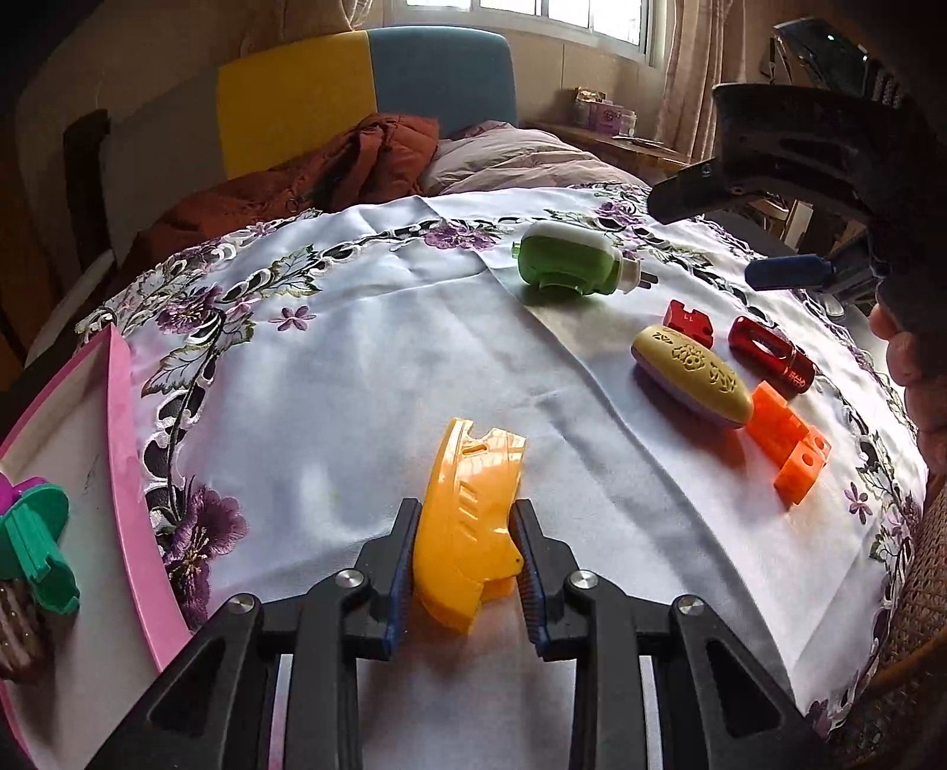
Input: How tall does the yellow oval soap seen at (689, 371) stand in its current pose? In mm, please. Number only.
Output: 25
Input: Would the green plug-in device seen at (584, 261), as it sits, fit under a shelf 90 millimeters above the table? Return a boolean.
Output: true
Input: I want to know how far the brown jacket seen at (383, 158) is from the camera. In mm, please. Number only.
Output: 484
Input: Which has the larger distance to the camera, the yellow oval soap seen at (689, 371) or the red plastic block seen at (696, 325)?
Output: red plastic block
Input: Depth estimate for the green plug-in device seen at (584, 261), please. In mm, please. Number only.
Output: 191
